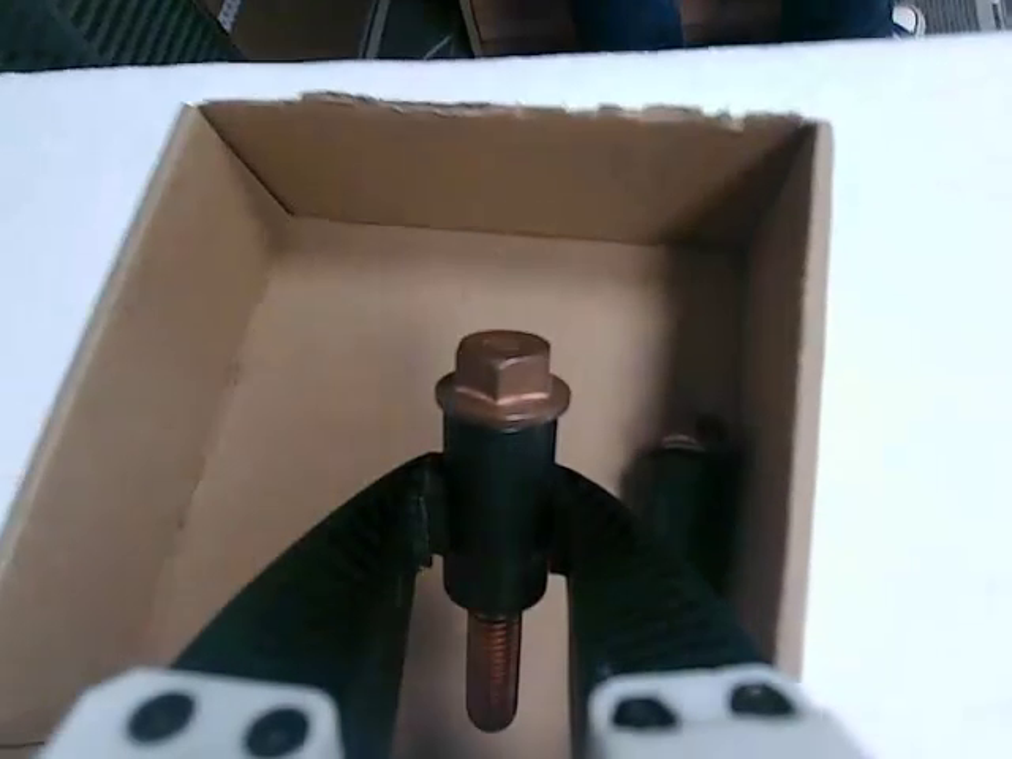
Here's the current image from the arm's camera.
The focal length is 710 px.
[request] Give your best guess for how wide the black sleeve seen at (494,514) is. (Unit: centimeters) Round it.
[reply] 2cm
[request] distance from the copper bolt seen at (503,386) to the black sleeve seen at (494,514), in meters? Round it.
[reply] 0.02m
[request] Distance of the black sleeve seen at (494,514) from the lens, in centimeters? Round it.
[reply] 12cm
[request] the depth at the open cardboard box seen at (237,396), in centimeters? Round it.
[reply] 21cm
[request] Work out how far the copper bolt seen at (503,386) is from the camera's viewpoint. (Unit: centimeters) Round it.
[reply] 11cm
